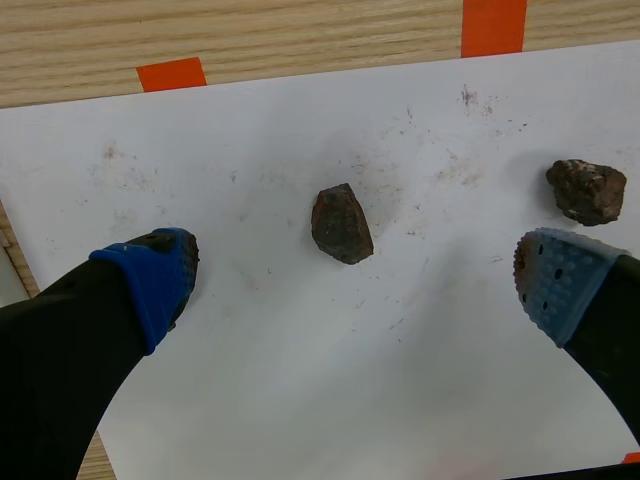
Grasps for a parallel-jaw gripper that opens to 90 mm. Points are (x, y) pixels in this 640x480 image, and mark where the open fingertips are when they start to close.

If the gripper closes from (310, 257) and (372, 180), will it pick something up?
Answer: Yes

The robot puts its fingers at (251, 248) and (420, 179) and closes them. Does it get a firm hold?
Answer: Yes

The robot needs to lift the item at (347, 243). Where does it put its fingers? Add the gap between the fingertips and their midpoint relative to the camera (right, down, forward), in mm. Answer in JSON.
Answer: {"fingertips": [[288, 250], [389, 195]], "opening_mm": 41, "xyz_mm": [5, -9, 141]}

